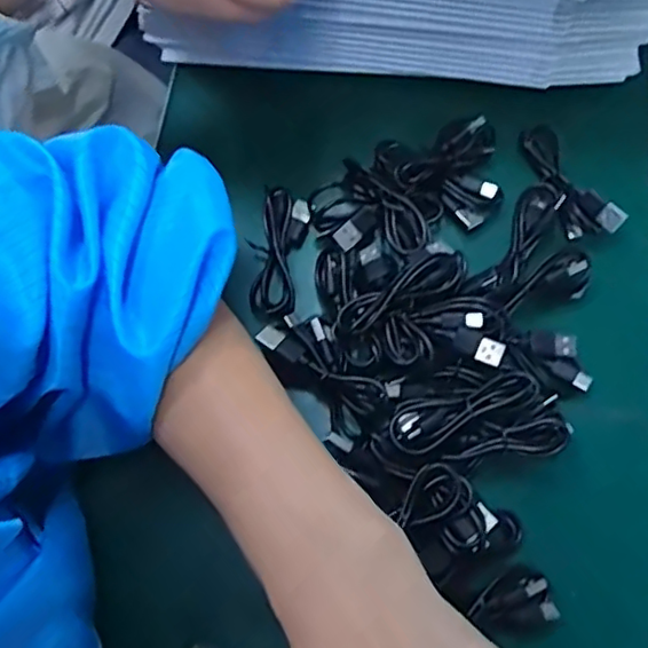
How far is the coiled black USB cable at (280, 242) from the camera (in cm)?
37.2
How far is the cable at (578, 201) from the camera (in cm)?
37.9
